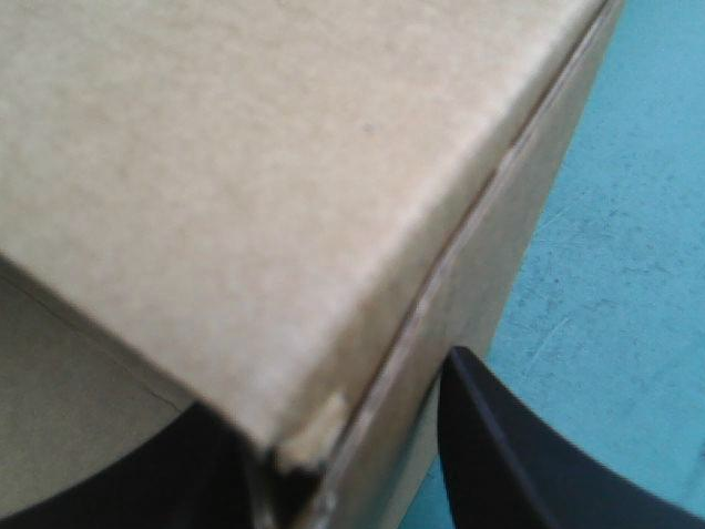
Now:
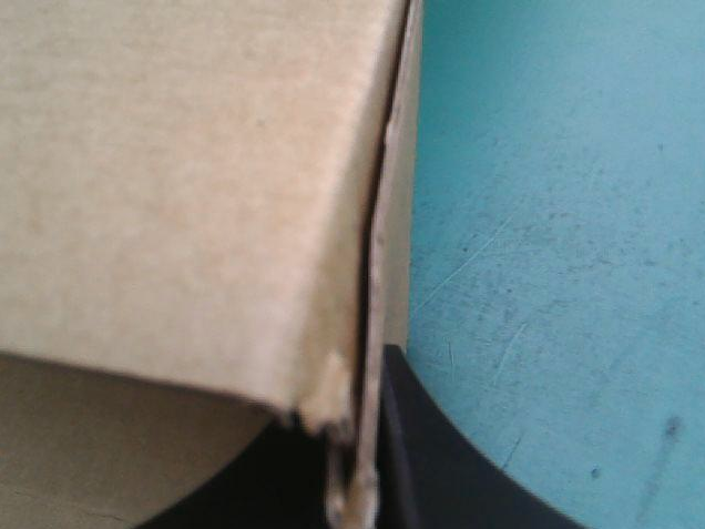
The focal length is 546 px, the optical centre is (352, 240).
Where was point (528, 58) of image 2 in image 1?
[610, 49]
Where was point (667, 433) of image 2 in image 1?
[702, 455]
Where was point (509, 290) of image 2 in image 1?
[556, 280]
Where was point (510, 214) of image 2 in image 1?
[568, 203]
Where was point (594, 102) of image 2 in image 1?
[674, 106]
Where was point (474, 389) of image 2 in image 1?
[504, 374]
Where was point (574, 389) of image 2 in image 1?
[610, 393]
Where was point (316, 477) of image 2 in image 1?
on the gripper
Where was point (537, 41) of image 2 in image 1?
[622, 34]
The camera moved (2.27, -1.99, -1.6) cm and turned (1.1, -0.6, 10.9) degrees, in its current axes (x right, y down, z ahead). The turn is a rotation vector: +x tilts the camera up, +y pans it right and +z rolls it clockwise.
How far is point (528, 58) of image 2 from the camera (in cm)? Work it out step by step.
Match in image 1: (610, 49)
Lens distortion: small
Corrected for the turn = (610, 49) rotated by (-1.1, 0.6, -10.9) degrees = (575, 14)
Parallax in x = 575 - 528 = 47 px
Pixels from centre = 575 - 352 = 223 px
Depth = (focal length * move right - pixels from centre * move ahead) / parallax = (546 * 2.27 - 223 * (-1.6)) / 47 = (1239.42 - (-356.8)) / 47 = 1596.22 / 47 = 34.0 cm
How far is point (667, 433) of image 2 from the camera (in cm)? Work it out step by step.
Match in image 1: (702, 455)
Lens distortion: small
Corrected for the turn = (702, 455) rotated by (-1.1, 0.6, -10.9) degrees = (748, 397)
Parallax in x = 748 - 667 = 81 px
Pixels from centre = 748 - 352 = 396 px
Depth = (focal length * move right - pixels from centre * move ahead) / parallax = (546 * 2.27 - 396 * (-1.6)) / 81 = (1239.42 - (-633.6)) / 81 = 1873.02 / 81 = 23.1 cm
